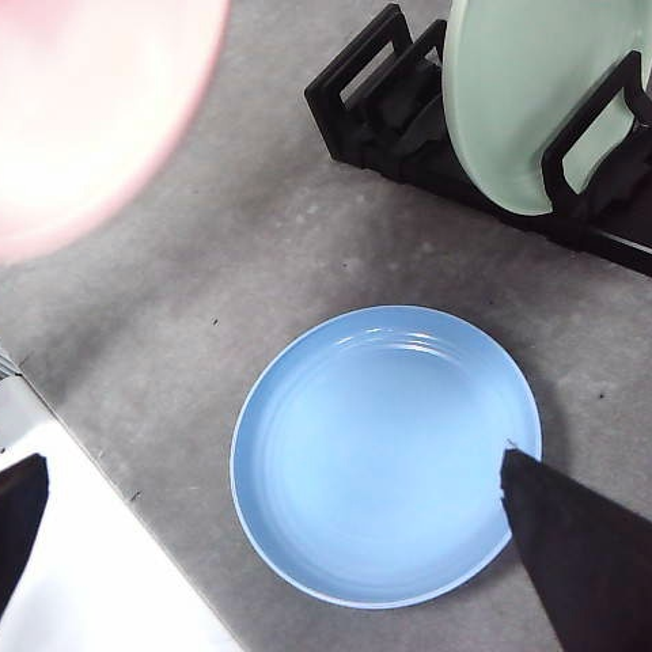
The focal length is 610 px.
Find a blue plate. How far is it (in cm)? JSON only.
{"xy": [376, 428], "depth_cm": 40.8}
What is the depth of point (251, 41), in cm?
75.6
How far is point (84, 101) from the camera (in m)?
0.283
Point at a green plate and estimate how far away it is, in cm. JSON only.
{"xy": [524, 60], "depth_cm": 38.6}
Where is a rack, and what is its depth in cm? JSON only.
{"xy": [633, 218], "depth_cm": 41.0}
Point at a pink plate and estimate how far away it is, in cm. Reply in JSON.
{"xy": [11, 118], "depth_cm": 29.6}
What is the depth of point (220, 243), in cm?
58.4
